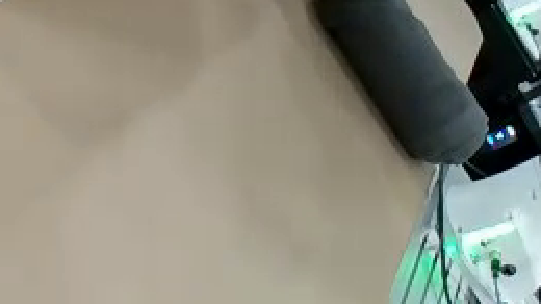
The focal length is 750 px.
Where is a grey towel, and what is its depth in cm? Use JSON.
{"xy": [402, 59], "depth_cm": 64.7}
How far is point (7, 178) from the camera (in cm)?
32.4
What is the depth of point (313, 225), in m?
0.516
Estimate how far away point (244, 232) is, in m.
0.450
